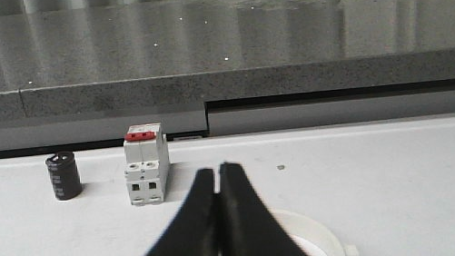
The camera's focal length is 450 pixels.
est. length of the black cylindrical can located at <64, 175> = 52 mm
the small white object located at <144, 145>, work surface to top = 70 mm
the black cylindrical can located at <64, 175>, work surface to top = 47 mm
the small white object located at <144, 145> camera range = 469 mm
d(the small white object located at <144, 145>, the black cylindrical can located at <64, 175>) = 101 mm
